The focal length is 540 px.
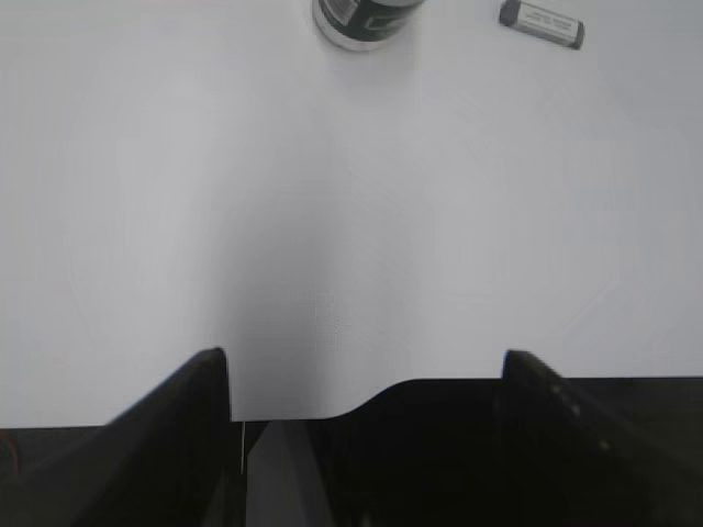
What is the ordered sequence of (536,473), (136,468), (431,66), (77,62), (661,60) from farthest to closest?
(661,60) > (431,66) > (77,62) > (536,473) > (136,468)

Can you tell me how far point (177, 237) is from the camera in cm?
32.0

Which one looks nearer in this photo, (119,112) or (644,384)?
(119,112)

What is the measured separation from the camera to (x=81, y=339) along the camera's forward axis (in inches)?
12.22

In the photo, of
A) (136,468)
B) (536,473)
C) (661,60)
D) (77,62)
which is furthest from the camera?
(661,60)

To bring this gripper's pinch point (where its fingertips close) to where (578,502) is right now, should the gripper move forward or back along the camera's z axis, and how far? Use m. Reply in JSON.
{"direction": "back", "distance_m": 0.038}

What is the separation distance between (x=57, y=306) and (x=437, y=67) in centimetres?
27.1

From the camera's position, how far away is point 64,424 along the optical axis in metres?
0.310

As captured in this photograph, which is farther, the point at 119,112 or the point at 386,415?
the point at 386,415

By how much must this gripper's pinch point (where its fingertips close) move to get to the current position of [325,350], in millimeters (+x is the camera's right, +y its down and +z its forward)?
(-19, 32, 222)

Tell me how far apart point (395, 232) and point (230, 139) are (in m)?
0.118

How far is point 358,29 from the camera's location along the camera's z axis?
0.989ft

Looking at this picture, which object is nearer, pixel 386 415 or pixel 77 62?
pixel 77 62

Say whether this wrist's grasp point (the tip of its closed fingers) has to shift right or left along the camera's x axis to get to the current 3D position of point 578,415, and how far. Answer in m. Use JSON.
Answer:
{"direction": "right", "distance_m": 0.034}

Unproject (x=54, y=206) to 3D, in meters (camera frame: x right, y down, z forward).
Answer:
(-0.166, -0.021, 0.305)

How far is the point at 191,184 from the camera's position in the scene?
0.321 m

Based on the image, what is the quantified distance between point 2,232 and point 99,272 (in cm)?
5.4

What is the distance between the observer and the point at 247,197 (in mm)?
328

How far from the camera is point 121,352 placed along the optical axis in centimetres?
31.5

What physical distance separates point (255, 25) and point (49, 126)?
0.428ft

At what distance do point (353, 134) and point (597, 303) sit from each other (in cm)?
20.8

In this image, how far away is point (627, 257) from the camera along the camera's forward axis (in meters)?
0.386

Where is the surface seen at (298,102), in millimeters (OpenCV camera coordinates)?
(-33, -87, 333)

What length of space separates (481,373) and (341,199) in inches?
5.96

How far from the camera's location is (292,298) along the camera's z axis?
0.336m

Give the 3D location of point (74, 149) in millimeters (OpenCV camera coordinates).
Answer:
(-156, -53, 307)

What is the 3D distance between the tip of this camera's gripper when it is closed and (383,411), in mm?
247
